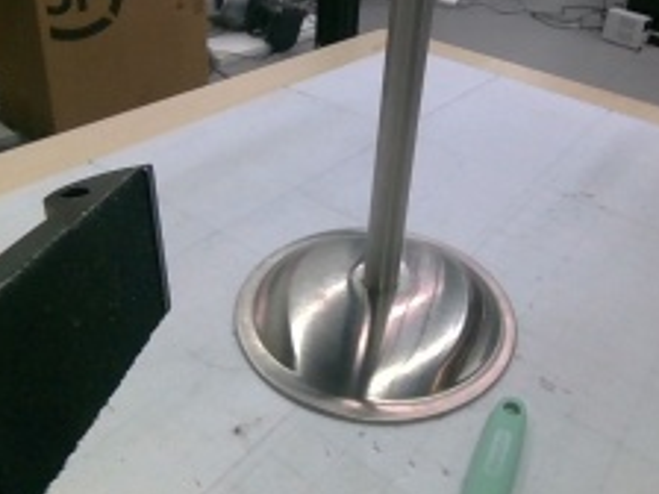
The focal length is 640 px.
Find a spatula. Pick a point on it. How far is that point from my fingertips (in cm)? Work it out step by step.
Where the fingertips would meet: pixel (457, 201), depth ≈ 11.4 cm
Spatula: pixel (495, 460), depth ≈ 26.6 cm
Forward = object depth − fingertip depth = 26.6 − 11.4 = 15.2 cm
Right of the fingertips ≈ 2.9 cm
Down from the fingertips ≈ 11.8 cm
Distance = √(forward² + right² + down²) = √(15.2² + 2.9² + 11.8²) = 19.5 cm
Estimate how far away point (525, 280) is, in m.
0.383
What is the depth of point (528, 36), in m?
3.088
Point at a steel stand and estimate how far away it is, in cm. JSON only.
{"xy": [375, 321], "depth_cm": 32.7}
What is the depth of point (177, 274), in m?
0.356
